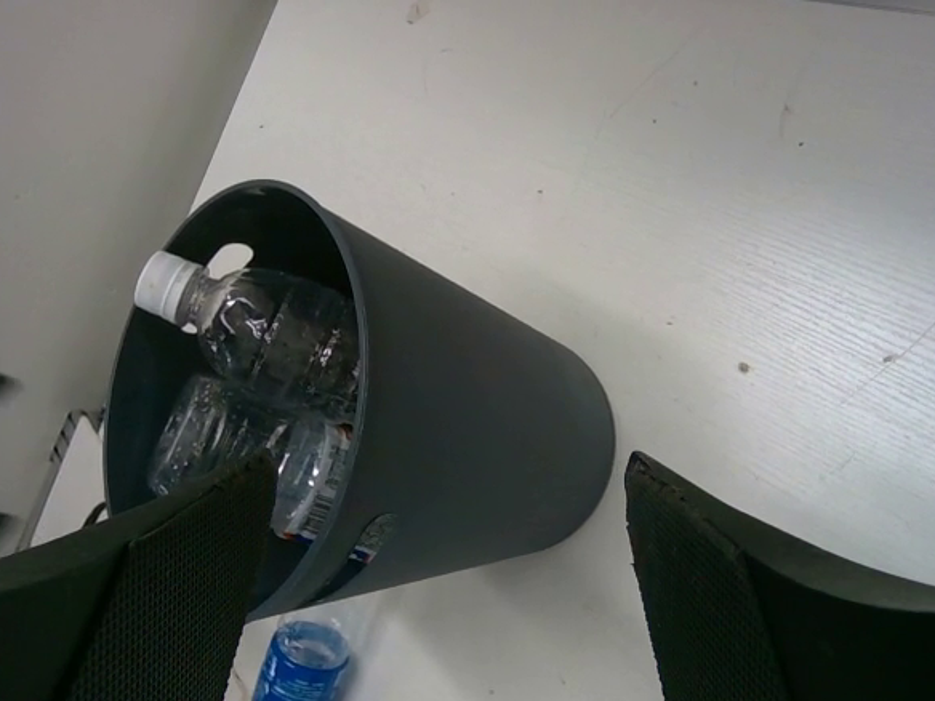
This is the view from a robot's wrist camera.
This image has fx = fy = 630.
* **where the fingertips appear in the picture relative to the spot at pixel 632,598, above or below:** above
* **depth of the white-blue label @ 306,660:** 49 centimeters
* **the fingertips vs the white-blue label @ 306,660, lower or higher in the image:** higher
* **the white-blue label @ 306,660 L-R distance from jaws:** 13 centimeters to the left
